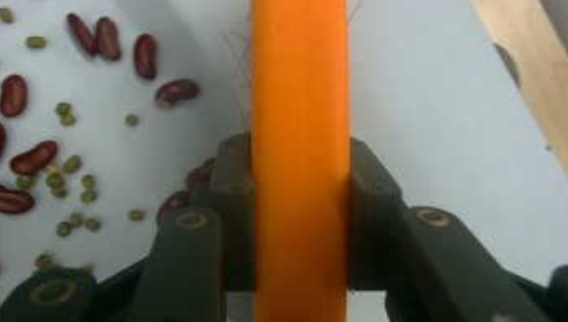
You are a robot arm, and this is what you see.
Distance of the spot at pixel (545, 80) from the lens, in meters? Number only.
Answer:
0.279
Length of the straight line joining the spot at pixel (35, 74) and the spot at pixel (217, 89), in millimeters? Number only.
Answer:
65
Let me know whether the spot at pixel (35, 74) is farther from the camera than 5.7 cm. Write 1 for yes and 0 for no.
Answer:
1
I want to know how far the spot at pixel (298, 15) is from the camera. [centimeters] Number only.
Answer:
6.7
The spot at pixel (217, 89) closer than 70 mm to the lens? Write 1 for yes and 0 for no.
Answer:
0
